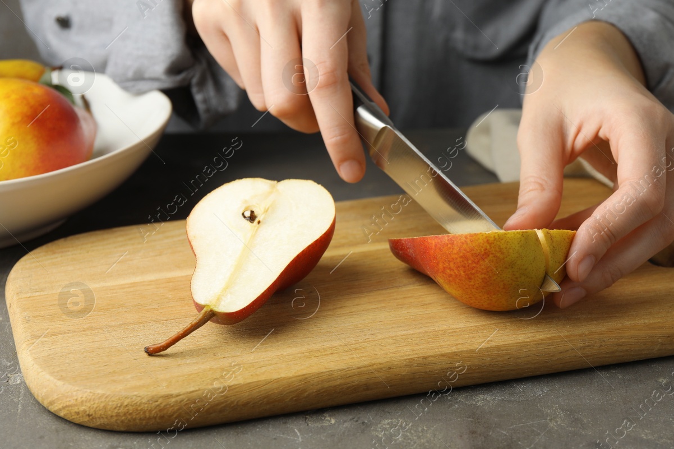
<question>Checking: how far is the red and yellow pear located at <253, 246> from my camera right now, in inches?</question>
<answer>15 inches</answer>
